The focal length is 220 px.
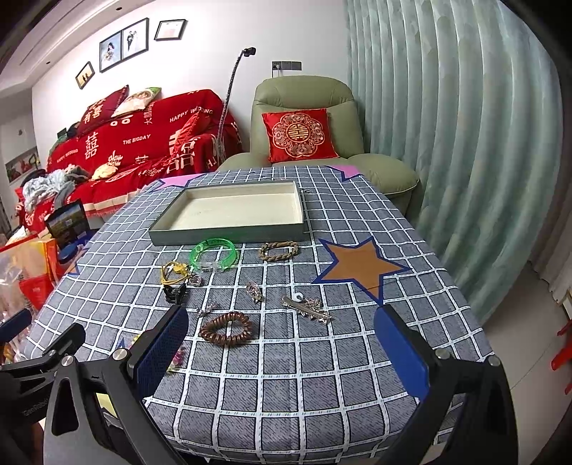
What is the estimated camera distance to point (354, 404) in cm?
16.1

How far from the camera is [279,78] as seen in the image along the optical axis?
1.245 metres

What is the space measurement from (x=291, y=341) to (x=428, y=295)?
0.688 ft

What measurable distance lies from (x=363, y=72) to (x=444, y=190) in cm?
115.9

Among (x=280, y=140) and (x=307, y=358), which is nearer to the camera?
(x=307, y=358)

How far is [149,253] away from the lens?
1.181 feet

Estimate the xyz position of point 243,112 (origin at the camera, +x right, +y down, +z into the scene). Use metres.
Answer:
(-0.320, -1.147, 1.654)

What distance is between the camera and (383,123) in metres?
1.125

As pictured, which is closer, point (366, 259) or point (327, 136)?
point (366, 259)

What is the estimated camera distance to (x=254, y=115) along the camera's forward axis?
1.322 meters

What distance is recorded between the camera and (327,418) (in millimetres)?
153

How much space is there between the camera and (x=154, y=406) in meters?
0.152

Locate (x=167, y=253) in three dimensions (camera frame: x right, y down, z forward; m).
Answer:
(-0.205, 0.015, 0.364)

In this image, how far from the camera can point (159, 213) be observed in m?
0.497

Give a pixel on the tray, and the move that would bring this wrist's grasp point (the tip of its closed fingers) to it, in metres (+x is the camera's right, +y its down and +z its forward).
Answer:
(229, 234), offset (-0.087, -0.054, 0.236)

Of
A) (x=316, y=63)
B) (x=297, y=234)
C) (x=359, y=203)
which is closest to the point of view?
(x=297, y=234)

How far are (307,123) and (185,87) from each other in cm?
129.3

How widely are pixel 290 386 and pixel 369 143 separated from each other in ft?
5.235
